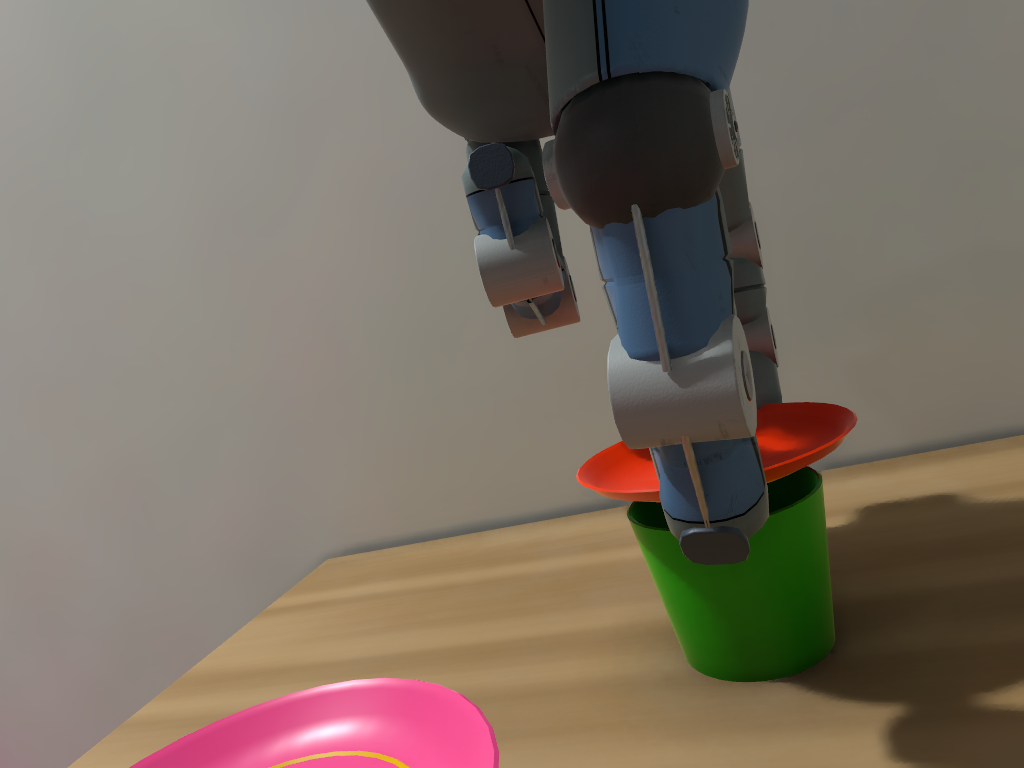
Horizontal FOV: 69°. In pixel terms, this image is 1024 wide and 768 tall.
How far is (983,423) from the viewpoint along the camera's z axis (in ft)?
1.308

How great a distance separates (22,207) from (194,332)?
163mm

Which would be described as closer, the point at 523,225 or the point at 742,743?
the point at 742,743

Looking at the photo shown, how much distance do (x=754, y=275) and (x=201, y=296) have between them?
382 millimetres

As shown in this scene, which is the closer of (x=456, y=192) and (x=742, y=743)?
(x=742, y=743)

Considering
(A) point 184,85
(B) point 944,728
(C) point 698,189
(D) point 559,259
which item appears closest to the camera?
(C) point 698,189

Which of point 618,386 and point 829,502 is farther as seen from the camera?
point 829,502

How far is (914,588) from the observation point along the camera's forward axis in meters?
0.262

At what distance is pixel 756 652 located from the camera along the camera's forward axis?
22.9cm

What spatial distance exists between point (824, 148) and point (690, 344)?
0.290m

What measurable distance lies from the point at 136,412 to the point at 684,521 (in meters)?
0.478

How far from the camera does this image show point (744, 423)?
0.536 ft

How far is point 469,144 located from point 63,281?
15.88 inches

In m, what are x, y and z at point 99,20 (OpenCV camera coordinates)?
(-0.276, -0.243, 0.494)

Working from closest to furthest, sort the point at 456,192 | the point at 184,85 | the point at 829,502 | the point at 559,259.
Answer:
the point at 559,259
the point at 829,502
the point at 456,192
the point at 184,85

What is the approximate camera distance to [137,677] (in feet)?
1.918

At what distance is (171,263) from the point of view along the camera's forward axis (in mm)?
512

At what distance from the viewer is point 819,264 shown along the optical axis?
40.6 centimetres

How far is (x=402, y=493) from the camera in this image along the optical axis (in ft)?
1.629

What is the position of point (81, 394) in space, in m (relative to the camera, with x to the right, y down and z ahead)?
(-0.321, 0.008, 0.551)

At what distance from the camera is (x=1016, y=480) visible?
1.081ft

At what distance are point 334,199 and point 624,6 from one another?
349 millimetres

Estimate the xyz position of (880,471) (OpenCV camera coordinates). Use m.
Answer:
(0.193, 0.046, 0.386)
